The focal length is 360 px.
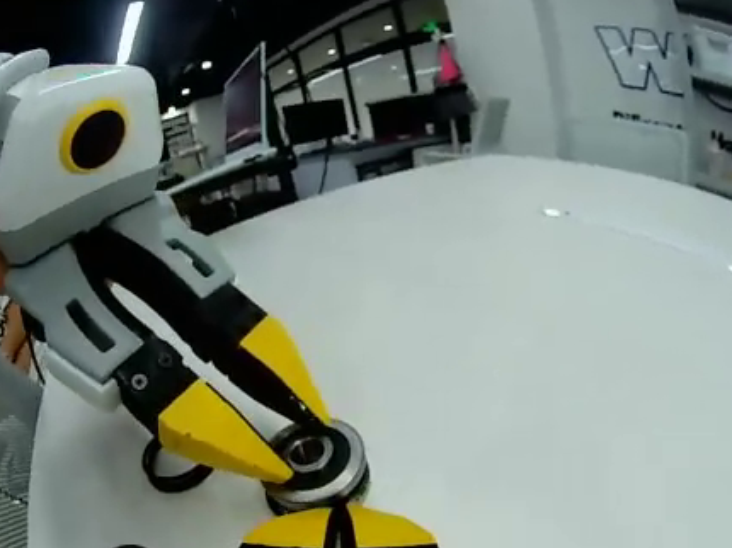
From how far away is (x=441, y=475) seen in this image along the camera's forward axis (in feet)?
0.402

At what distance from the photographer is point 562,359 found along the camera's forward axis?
17.1 cm

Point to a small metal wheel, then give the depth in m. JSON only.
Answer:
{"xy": [320, 463], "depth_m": 0.114}

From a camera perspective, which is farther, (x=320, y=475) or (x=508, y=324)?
(x=508, y=324)

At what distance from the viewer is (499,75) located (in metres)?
1.912

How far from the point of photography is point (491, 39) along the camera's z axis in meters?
1.830

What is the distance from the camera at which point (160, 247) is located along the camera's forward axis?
0.133 metres

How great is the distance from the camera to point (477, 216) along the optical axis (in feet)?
1.388

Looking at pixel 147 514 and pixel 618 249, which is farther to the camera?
pixel 618 249

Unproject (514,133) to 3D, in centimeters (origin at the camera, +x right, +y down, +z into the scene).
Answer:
(92.9, -90.2, 200.6)

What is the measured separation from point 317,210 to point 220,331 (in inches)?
19.15

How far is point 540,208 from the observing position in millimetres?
434

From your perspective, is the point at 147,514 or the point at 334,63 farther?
the point at 334,63

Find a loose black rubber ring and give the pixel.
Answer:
(179, 473)

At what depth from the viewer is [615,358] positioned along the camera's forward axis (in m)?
0.163

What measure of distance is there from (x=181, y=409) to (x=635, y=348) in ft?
0.751

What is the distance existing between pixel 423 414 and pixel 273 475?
77 millimetres

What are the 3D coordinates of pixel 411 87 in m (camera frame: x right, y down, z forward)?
(0.467, -1.867, 3.231)

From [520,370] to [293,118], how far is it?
99.30 inches
